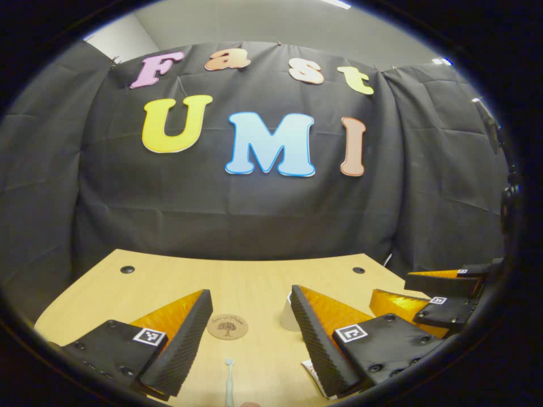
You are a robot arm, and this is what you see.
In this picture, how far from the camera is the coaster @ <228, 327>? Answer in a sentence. Relative to the camera, the coaster @ <228, 327> sits at a depth of 9.5 in.
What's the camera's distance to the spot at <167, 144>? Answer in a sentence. The distance from the camera to the spot at <167, 144> is 19.4 in.
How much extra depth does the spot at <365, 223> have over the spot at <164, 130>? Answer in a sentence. Compared with the spot at <164, 130>, the spot at <365, 223> is farther from the lens by 7.3 in.
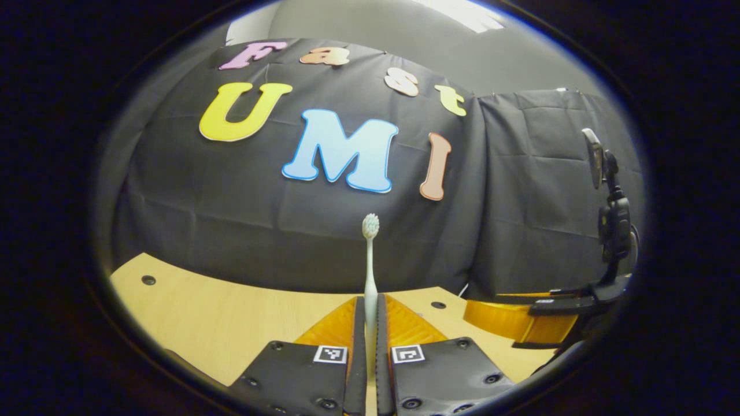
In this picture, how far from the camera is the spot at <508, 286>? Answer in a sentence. Relative to the camera, the spot at <508, 286> sits at a depth of 27.1 in.
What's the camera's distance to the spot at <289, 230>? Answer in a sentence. The distance from the camera to the spot at <289, 230> is 23.7 in.
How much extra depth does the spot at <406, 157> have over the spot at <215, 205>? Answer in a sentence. Compared with the spot at <215, 205>, the spot at <406, 157> is farther from the lens by 11.1 in.
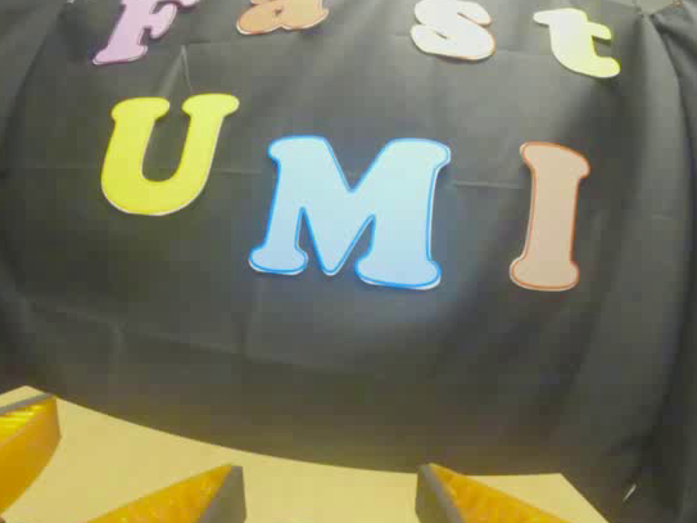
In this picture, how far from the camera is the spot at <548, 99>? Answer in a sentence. Relative to the camera, the spot at <548, 99> sits at a depth of 29.6 in.
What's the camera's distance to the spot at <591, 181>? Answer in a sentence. The distance from the camera to the spot at <591, 181> is 28.4 in.
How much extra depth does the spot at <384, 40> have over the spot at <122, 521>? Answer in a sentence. Compared with the spot at <122, 521>, the spot at <384, 40> is farther from the lens by 28.1 in.
